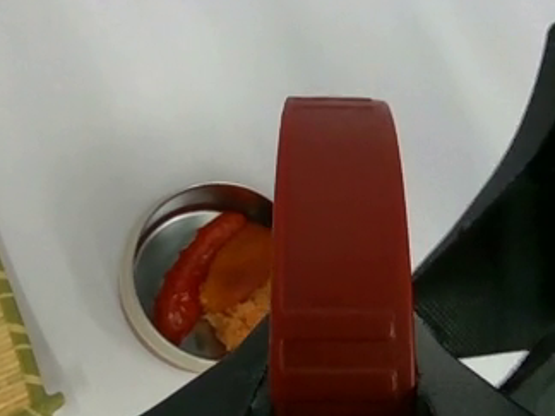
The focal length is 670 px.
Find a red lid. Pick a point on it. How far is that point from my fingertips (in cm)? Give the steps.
Where the fingertips would meet: pixel (341, 314), depth ≈ 14.9 cm
Red lid: pixel (340, 315), depth ≈ 9.2 cm
Forward = object depth − fingertip depth = 9.2 − 14.9 = -5.7 cm
Right of the fingertips ≈ -0.1 cm
Down from the fingertips ≈ -0.7 cm
Total distance = √(forward² + right² + down²) = √((-5.7)² + (-0.1)² + (-0.7)²) = 5.7 cm
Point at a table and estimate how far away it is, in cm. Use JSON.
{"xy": [122, 7], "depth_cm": 47.0}
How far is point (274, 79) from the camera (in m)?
0.50
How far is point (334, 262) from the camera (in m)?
0.10
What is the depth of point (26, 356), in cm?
37.5
